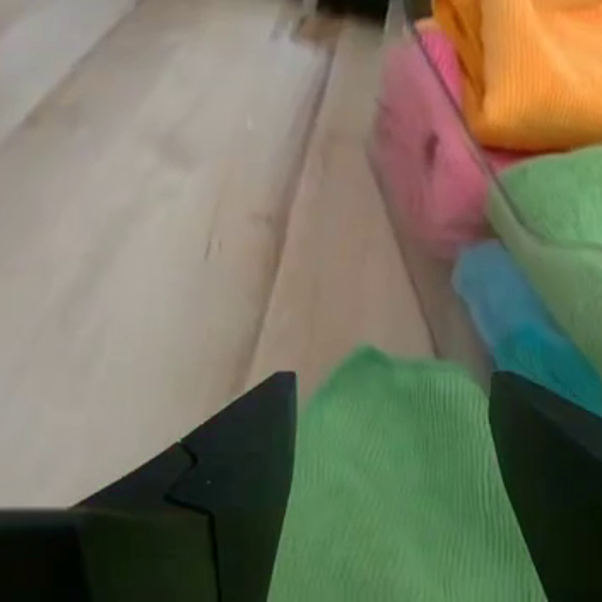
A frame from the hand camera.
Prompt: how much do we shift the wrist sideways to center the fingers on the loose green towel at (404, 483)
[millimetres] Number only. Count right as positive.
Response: +8

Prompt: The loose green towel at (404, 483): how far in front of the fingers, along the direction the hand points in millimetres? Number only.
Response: 52

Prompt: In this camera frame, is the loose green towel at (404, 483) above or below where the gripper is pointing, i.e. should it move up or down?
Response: down

